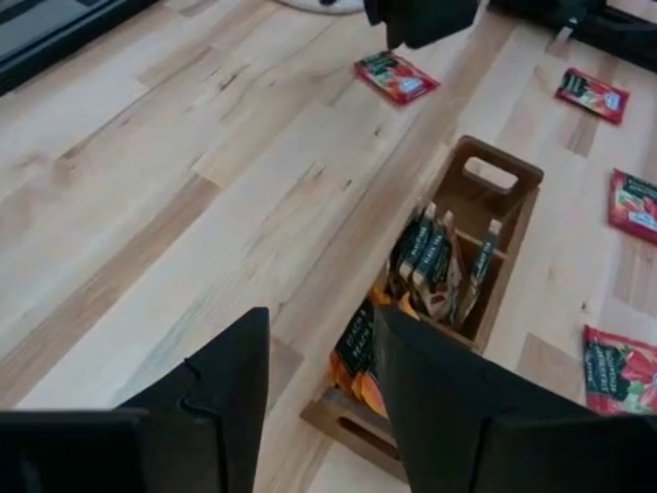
[request] Is the red sachet @ (635, 378) closer to the right or left edge of the photo?
[reply] Right.
[request] Cutting the print down the middle and keeping only the right piece, would you still have most of the wooden tray @ (487, 189)?
[reply] Yes.
[request] Suppose the left side of the image were blacked out. Would the red sachet @ (635, 378) be hidden?
[reply] No.
